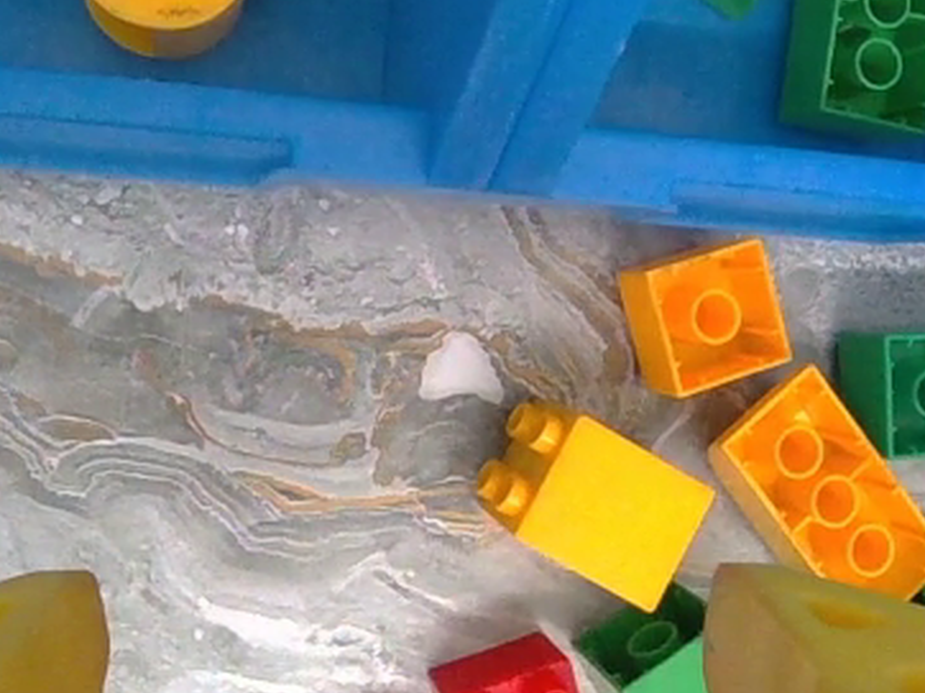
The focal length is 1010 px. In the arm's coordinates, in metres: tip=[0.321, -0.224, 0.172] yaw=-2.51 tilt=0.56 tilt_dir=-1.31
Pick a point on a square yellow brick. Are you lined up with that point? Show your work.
Square yellow brick: pixel (701, 310)
Where the gripper would land: (263, 436)
Offset right in the picture: about 0.105 m
Offset up in the picture: about 0.031 m
Picture right, in the arm's axes = (cos(yaw), sin(yaw)) = (cos(-2.51), sin(-2.51)) = (-0.807, -0.590)
Picture up, in the arm's axes = (-sin(yaw), cos(yaw)) = (0.590, -0.807)
Move = offset right * picture right + offset up * picture up = 0.105 * (-0.807, -0.590) + 0.031 * (0.590, -0.807) = (-0.066, -0.087) m
New position = tip + move = (0.321, -0.224) + (-0.066, -0.087) = (0.255, -0.311) m
Distance to move = sqrt((-0.066)^2 + (-0.087)^2) = 0.109 m
Lined up (within 0.02 m)? 0.109 >= 0.02, so no
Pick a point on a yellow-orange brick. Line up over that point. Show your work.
Yellow-orange brick: pixel (798, 464)
Where the gripper would land: (263, 436)
Offset right in the picture: about 0.131 m
Offset up in the picture: about -0.008 m
Picture right, in the arm's axes = (cos(yaw), sin(yaw)) = (cos(-2.51), sin(-2.51)) = (-0.807, -0.590)
Picture up, in the arm's axes = (-sin(yaw), cos(yaw)) = (0.590, -0.807)
Move = offset right * picture right + offset up * picture up = 0.131 * (-0.807, -0.590) + (-0.008) * (0.590, -0.807) = (-0.110, -0.071) m
New position = tip + move = (0.321, -0.224) + (-0.110, -0.071) = (0.211, -0.295) m
Distance to move = sqrt((-0.110)^2 + (-0.071)^2) = 0.131 m
Lined up to begin with (within 0.02 m)? 0.131 >= 0.02, so no
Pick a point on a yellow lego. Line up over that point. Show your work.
Yellow lego: pixel (576, 489)
Where the gripper would land: (263, 436)
Offset right in the picture: about 0.067 m
Offset up in the picture: about -0.010 m
Picture right, in the arm's axes = (cos(yaw), sin(yaw)) = (cos(-2.51), sin(-2.51)) = (-0.807, -0.590)
Picture up, in the arm's axes = (-sin(yaw), cos(yaw)) = (0.590, -0.807)
Move = offset right * picture right + offset up * picture up = 0.067 * (-0.807, -0.590) + (-0.010) * (0.590, -0.807) = (-0.060, -0.031) m
New position = tip + move = (0.321, -0.224) + (-0.060, -0.031) = (0.261, -0.255) m
Distance to move = sqrt((-0.060)^2 + (-0.031)^2) = 0.068 m
Lined up to begin with (within 0.02 m)? 0.068 >= 0.02, so no
